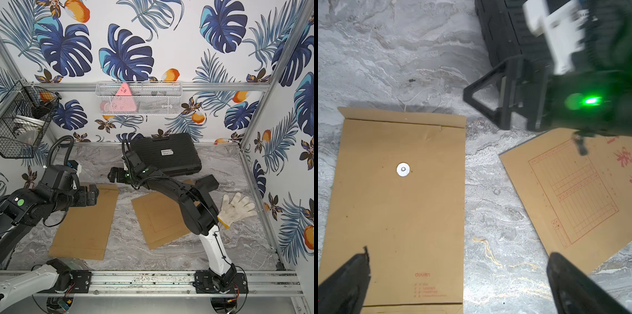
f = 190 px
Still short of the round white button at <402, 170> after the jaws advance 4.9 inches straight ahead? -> yep
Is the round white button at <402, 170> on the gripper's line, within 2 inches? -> nope
